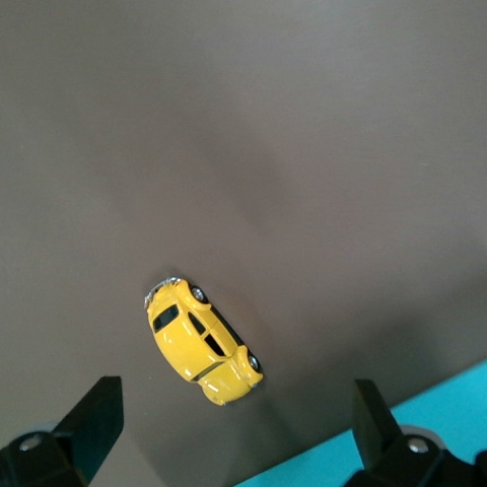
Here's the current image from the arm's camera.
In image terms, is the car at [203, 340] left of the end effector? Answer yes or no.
yes

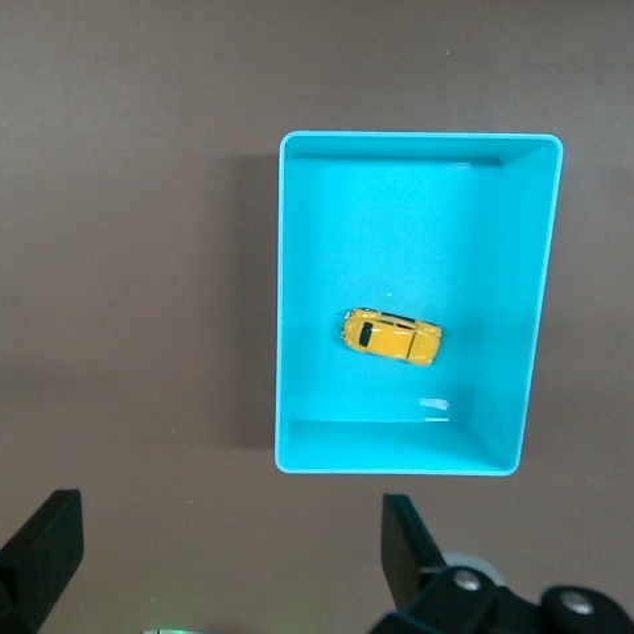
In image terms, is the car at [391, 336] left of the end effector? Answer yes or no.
no

